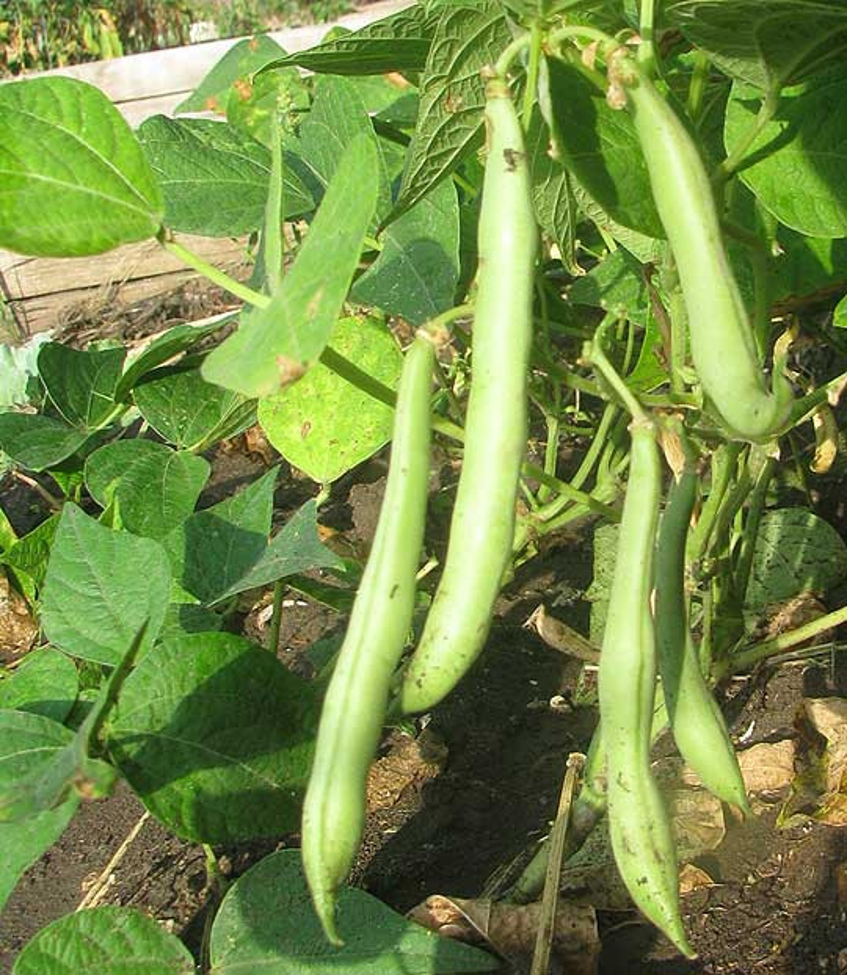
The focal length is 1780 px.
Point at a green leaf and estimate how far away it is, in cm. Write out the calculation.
Location: (305, 287)
Endpoints: (245, 394), (374, 146)
Span in pixels = sqrt((374 - 245)^2 + (394 - 146)^2) = 280 px
Actual span ≈ 5.3 cm
Distance from the camera = focal length * actual span / span in pixels = 1780 * 5.3 / 280 = 33.7 cm
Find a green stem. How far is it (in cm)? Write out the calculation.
Location: (753, 525)
Endpoints: (739, 601), (769, 456)
Span in pixels = sqrt((769 - 739)^2 + (601 - 456)^2) = 148 px
Actual span ≈ 4.5 cm
Distance from the camera = focal length * actual span / span in pixels = 1780 * 4.5 / 148 = 54.1 cm
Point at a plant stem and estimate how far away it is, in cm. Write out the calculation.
Location: (214, 273)
Endpoints: (159, 239), (267, 306)
Span in pixels = sqrt((267 - 159)^2 + (306 - 239)^2) = 127 px
Actual span ≈ 2.7 cm
Distance from the camera = focal length * actual span / span in pixels = 1780 * 2.7 / 127 = 37.8 cm
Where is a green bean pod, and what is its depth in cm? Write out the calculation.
Location: (485, 417)
Endpoints: (433, 704), (504, 83)
Span in pixels = sqrt((504 - 433)^2 + (704 - 83)^2) = 625 px
Actual span ≈ 11.8 cm
Distance from the camera = focal length * actual span / span in pixels = 1780 * 11.8 / 625 = 33.6 cm
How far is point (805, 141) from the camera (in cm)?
44.6
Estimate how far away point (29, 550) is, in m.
0.534
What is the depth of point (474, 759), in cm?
55.1
